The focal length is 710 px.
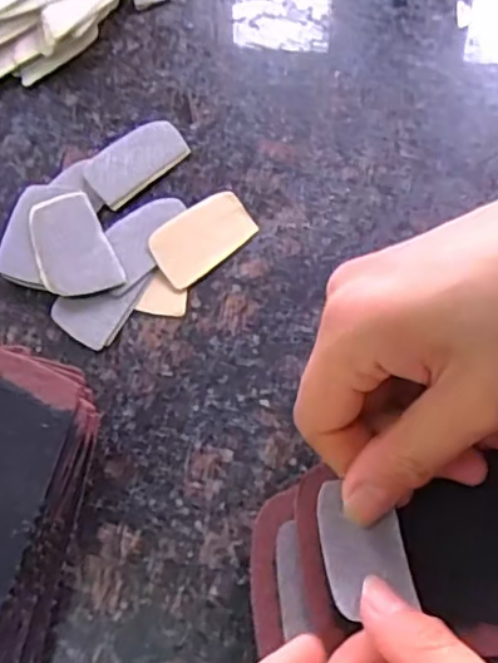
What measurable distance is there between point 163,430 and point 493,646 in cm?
13.9

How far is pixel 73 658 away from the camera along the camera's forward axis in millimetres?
242

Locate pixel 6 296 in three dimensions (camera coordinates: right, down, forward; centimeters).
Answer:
(-10.2, -1.5, 30.3)

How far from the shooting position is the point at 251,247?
1.019 feet

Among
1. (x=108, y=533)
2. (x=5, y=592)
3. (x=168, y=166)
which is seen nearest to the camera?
(x=5, y=592)

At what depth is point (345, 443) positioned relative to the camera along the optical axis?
24.4cm

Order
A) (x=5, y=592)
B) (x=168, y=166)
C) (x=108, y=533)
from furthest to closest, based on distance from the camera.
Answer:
(x=168, y=166)
(x=108, y=533)
(x=5, y=592)

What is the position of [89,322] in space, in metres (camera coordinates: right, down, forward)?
(-0.065, -0.004, 0.293)

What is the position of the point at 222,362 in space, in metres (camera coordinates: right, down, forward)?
(-0.011, 0.013, 0.287)

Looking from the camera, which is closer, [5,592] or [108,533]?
[5,592]

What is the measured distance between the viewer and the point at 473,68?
0.353 meters

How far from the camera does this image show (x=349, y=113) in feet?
1.128

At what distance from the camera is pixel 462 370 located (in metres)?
0.217

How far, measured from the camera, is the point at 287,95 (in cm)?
34.9

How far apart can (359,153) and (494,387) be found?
0.510 feet

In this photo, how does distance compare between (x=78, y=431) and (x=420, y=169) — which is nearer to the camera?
(x=78, y=431)

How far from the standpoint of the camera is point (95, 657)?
0.794 feet

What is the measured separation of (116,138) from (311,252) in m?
0.111

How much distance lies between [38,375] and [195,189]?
0.400 ft

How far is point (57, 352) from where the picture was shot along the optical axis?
0.951 feet

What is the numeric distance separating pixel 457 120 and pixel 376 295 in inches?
6.48

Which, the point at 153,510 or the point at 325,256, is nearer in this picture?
the point at 153,510

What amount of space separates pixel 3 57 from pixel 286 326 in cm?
19.9
